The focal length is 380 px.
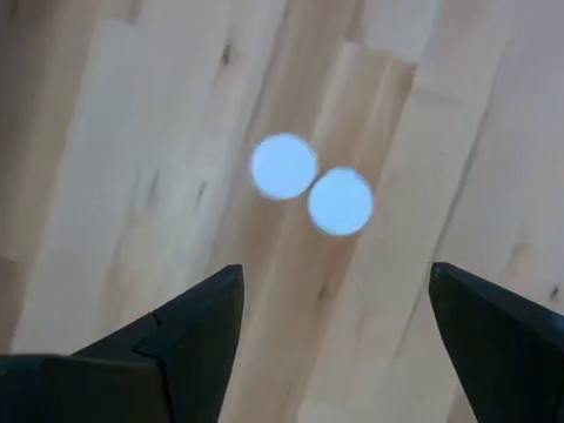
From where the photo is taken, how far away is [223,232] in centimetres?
22.2

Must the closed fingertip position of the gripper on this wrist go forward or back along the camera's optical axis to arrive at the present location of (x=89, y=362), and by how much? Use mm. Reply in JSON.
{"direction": "back", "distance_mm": 65}

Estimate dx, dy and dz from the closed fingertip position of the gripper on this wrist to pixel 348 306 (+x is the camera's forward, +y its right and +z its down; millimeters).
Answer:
(113, 23, 35)

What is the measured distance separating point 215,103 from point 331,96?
65 mm

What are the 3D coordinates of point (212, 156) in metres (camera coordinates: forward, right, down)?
(0.219, -0.039, -0.031)

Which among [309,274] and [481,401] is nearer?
[481,401]

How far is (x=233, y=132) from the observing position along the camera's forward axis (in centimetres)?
21.7

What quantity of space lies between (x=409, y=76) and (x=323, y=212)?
0.107 meters

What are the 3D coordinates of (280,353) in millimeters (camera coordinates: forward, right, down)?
(226, -1, 84)

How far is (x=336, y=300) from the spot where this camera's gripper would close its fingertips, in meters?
0.118

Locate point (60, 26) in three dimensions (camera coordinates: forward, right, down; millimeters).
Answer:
(217, -123, -103)

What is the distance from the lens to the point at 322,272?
0.220 metres

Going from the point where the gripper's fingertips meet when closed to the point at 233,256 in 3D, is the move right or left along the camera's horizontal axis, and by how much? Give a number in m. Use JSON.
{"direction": "left", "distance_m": 0.044}

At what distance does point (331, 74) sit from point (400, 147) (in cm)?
5.6

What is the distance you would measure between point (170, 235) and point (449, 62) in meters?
0.185

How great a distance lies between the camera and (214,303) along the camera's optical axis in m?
0.081

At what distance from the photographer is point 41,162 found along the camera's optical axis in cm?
22.4

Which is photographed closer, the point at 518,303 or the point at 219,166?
the point at 518,303

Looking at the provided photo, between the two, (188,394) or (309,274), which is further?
(309,274)

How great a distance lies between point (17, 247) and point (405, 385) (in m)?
0.244

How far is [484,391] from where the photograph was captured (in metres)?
0.078

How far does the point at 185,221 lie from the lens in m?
0.222

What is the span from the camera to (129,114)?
0.719 feet

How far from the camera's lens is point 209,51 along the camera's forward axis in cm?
21.4
